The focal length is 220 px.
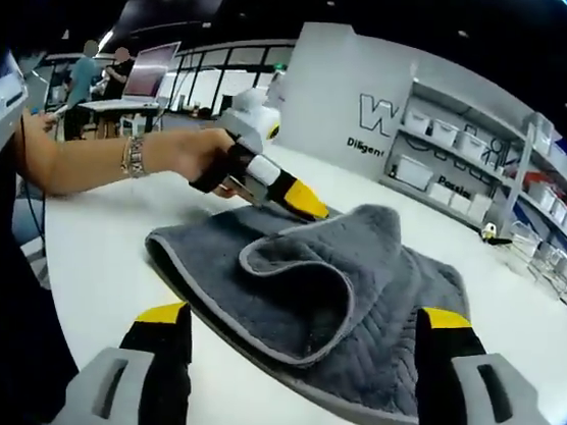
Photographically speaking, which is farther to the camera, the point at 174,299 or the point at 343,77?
the point at 343,77

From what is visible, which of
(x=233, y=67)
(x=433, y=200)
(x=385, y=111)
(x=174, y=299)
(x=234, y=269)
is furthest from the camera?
(x=233, y=67)

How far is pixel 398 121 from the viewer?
1.775 m

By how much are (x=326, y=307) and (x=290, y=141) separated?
2963 millimetres

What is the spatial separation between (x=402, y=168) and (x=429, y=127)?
23.49 inches

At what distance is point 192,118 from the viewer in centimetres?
215.5

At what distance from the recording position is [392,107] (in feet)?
7.455

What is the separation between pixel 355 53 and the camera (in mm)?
2221

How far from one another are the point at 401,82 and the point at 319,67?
44.64 inches

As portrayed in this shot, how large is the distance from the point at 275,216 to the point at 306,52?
10.355 feet

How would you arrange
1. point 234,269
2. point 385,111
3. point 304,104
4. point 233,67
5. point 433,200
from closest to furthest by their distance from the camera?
1. point 234,269
2. point 433,200
3. point 385,111
4. point 304,104
5. point 233,67

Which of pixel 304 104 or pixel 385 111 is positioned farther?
pixel 304 104

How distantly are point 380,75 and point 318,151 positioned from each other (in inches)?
54.78

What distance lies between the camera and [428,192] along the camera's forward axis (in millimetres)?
1888

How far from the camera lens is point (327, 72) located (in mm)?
2459

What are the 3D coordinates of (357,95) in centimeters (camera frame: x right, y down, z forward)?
(95.5, -155.7, 242.2)

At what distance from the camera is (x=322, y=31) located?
225.5cm

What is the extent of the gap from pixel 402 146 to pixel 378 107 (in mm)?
594

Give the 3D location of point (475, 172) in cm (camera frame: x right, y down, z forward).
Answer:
(241.7, -50.5, 187.8)

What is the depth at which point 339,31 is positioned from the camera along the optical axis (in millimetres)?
2174

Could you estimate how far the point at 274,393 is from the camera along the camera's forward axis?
0.338 feet

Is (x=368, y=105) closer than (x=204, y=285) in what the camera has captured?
No

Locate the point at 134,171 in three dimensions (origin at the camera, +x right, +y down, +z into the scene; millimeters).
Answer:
(-194, -52, 226)
